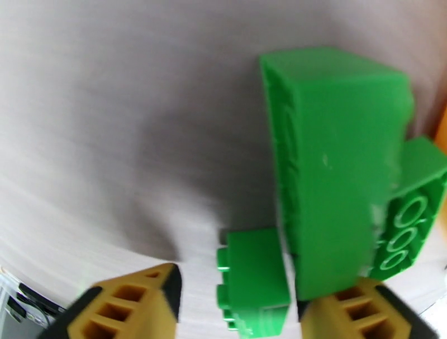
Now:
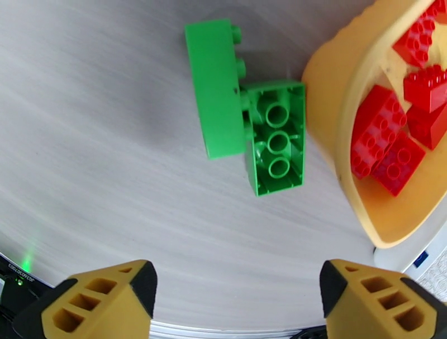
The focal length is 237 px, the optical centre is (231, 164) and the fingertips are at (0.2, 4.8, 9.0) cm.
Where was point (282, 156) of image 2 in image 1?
[401, 250]
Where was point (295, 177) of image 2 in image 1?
[407, 261]
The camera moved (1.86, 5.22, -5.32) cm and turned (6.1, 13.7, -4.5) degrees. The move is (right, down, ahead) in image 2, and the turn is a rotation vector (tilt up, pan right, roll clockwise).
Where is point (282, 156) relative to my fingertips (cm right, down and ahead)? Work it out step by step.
Same point in image 1: (401, 250)
Lens distortion: too large to triangulate
Depth ≈ 13.4 cm
Right of the camera = (x − centre x) × depth / focal length = (282 − 231) × 13.4 / 237 = 2.9 cm
Down from the camera = (y − centre y) × depth / focal length = (156 − 164) × 13.4 / 237 = -0.5 cm
From the fingertips = (right, down, depth) − fingertips = (2.9, -0.5, 13.4) − (0.2, 4.8, 9.0) = (2.7, -5.3, 4.4) cm
Between the fingers? no
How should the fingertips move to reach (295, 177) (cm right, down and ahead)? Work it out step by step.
Same point in image 1: (407, 261)
Lens distortion: too large to triangulate
Depth ≈ 14.4 cm
Right of the camera = (x − centre x) × depth / focal length = (295 − 231) × 14.4 / 237 = 3.9 cm
Down from the camera = (y − centre y) × depth / focal length = (177 − 164) × 14.4 / 237 = 0.8 cm
From the fingertips = (right, down, depth) − fingertips = (3.9, 0.8, 14.4) − (0.2, 4.8, 9.0) = (3.7, -4.0, 5.4) cm
Between the fingers? no
